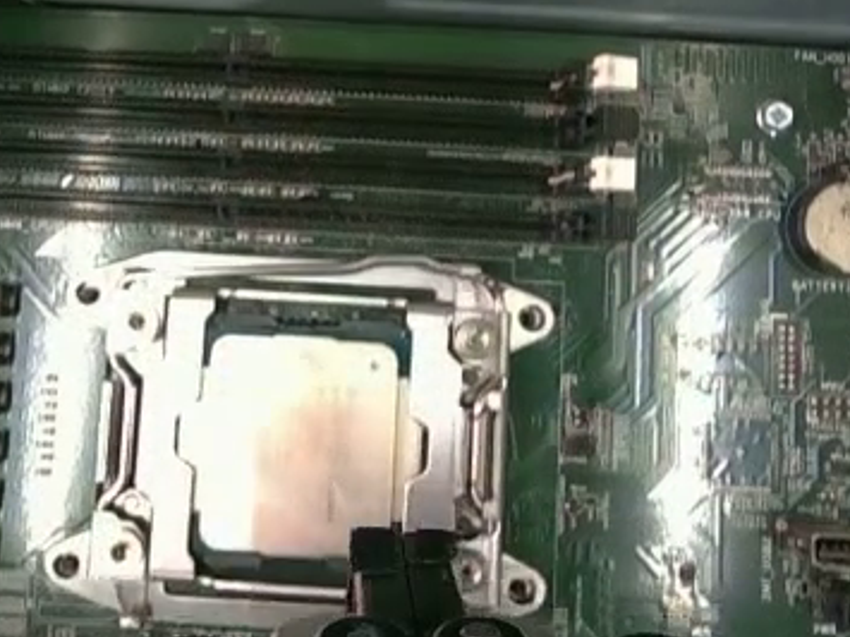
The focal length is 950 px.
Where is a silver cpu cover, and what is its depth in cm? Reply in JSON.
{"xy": [295, 401], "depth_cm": 19.2}
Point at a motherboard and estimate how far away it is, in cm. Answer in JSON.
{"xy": [25, 338], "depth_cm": 20.1}
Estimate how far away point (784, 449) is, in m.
0.199
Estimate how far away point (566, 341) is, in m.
0.201
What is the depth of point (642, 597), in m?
0.195
